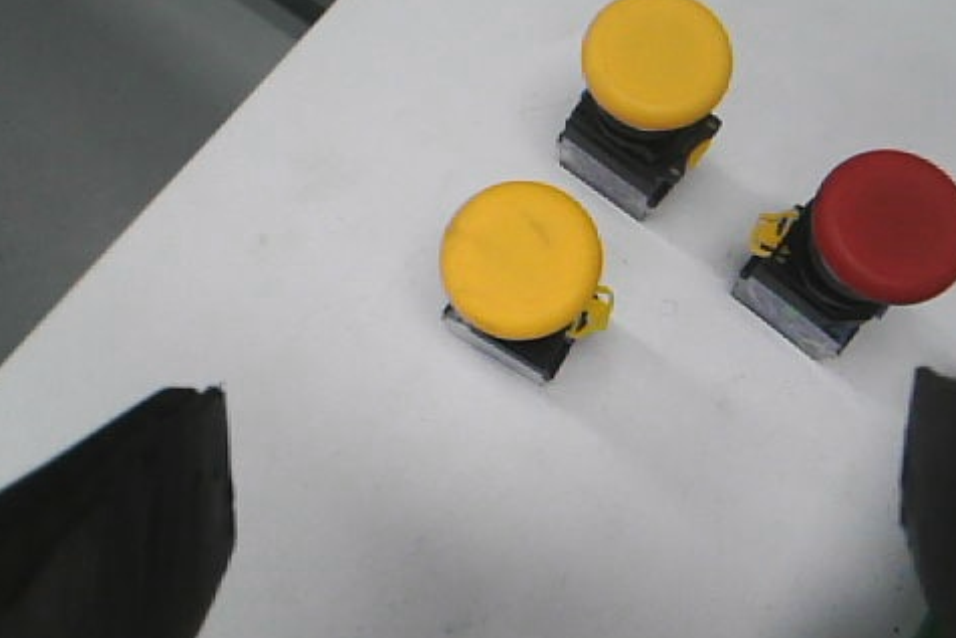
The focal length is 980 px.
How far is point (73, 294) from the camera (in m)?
0.296
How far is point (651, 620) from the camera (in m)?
0.273
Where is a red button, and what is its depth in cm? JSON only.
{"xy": [890, 214], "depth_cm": 23.5}
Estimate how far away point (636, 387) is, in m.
0.294
